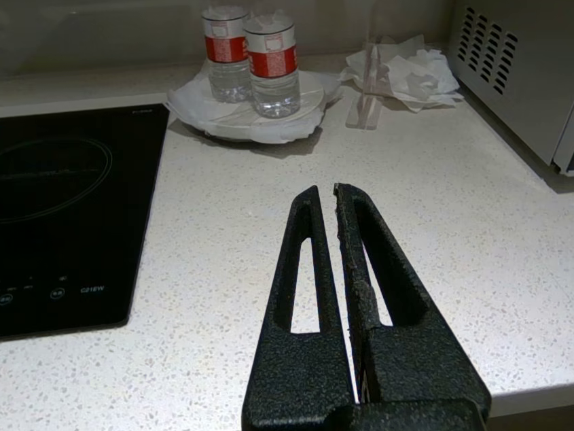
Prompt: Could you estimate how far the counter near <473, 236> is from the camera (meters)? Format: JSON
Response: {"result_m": 0.454}

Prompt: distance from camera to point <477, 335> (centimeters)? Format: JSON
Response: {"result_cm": 36.4}

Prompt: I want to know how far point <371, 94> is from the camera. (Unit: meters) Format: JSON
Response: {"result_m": 0.690}

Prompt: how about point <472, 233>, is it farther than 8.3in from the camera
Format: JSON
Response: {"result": true}

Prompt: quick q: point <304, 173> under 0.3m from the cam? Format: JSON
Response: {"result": false}

